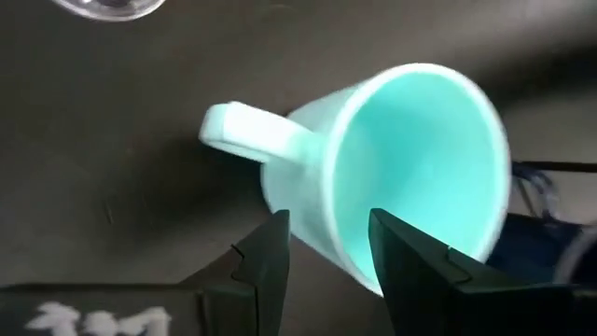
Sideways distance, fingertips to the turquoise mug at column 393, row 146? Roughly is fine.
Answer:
42 millimetres right
